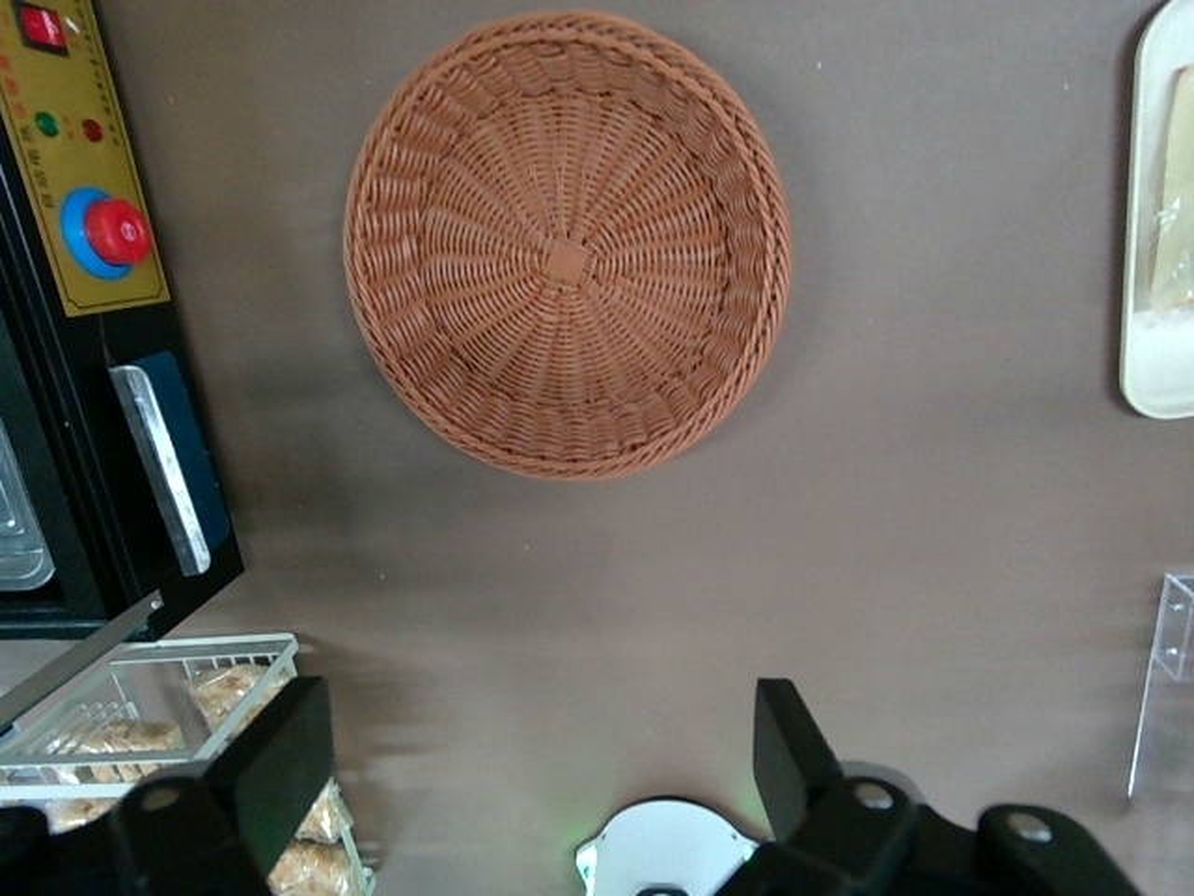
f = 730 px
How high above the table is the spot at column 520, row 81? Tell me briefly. Measured up from the table, the spot at column 520, row 81 is at 2.4 cm.
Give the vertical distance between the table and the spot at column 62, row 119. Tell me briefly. The spot at column 62, row 119 is 7.7 cm above the table.
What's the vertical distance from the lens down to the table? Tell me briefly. The camera is 52.6 cm above the table.
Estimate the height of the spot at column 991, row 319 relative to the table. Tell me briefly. Measured up from the table, the spot at column 991, row 319 is at 0.0 cm.
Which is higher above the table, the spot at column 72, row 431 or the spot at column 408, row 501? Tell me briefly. The one that's higher is the spot at column 72, row 431.
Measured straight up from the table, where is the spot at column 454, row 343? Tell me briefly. The spot at column 454, row 343 is 1.6 cm above the table.
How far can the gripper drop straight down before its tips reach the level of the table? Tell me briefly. To bring its tips level with the table, the hand must descend 39.5 cm.
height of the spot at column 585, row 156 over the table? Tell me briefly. Measured up from the table, the spot at column 585, row 156 is at 1.6 cm.
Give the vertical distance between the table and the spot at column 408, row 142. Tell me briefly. Relative to the table, the height of the spot at column 408, row 142 is 3.6 cm.
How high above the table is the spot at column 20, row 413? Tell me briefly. Relative to the table, the height of the spot at column 20, row 413 is 16.0 cm.
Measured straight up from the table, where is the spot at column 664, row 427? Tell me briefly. The spot at column 664, row 427 is 4.4 cm above the table.
